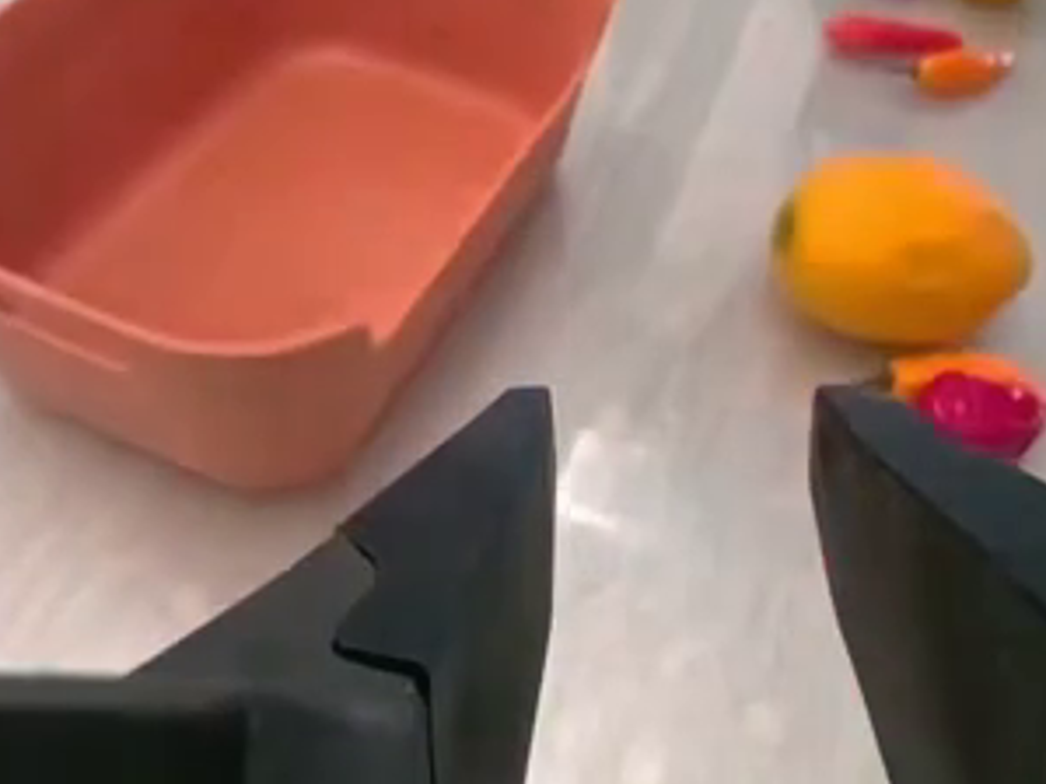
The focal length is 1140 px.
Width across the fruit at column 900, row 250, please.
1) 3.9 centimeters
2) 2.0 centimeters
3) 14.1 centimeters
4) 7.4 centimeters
4
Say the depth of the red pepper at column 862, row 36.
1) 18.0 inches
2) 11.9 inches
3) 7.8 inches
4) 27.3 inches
1
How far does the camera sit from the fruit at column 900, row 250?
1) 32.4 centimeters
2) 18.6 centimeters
1
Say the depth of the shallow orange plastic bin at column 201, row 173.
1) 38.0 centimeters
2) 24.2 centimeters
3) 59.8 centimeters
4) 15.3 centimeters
1
